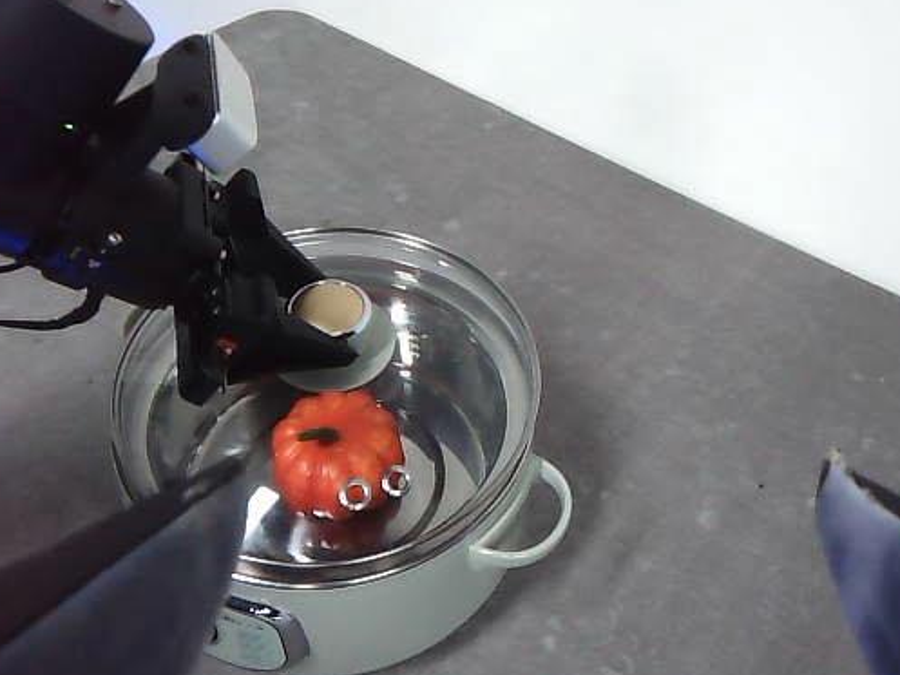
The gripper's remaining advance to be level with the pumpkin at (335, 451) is 0.305 metres.
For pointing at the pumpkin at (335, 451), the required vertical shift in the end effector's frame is down.
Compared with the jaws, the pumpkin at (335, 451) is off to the left.
